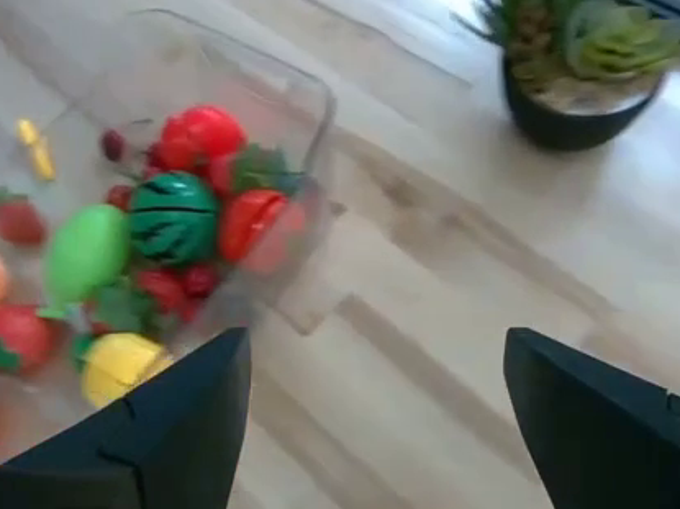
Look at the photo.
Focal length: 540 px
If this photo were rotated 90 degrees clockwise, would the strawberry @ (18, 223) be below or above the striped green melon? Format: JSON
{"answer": "above"}
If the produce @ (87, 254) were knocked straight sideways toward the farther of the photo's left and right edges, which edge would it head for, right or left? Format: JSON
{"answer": "right"}
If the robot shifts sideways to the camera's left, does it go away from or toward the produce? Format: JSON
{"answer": "toward"}
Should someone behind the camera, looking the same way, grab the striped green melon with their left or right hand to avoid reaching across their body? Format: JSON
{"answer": "left"}
